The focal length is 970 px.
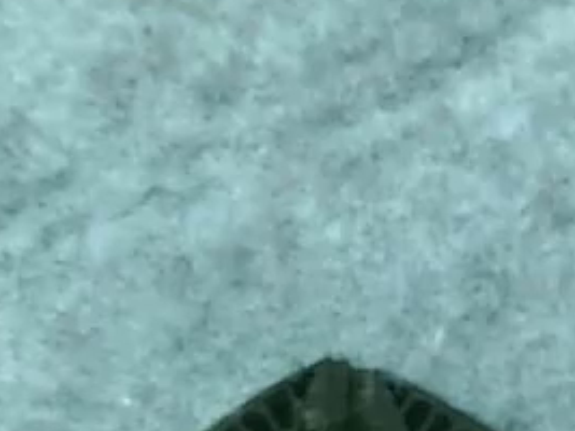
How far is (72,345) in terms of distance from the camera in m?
0.12

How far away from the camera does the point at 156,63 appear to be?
11.9 centimetres

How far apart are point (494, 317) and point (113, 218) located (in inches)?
1.87

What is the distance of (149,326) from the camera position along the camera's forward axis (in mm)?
123

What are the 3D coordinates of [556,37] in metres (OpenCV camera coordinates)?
(0.030, -0.020, 0.107)

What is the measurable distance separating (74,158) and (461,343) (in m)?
0.05

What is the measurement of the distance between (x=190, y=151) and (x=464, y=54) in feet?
0.11

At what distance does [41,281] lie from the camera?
12.5 cm

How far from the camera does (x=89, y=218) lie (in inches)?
4.84

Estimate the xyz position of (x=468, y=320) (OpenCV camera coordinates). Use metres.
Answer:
(0.021, 0.012, 0.113)

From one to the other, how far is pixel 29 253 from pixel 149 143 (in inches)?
0.81

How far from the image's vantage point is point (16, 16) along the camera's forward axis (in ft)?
0.40

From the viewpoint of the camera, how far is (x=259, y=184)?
0.12 meters

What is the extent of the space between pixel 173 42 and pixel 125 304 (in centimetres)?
3.2

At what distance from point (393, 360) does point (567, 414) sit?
22mm

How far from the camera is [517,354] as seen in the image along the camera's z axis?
0.368 ft

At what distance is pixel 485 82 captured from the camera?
0.360 ft

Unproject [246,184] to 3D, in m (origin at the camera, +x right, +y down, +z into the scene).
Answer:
(-0.005, -0.004, 0.118)
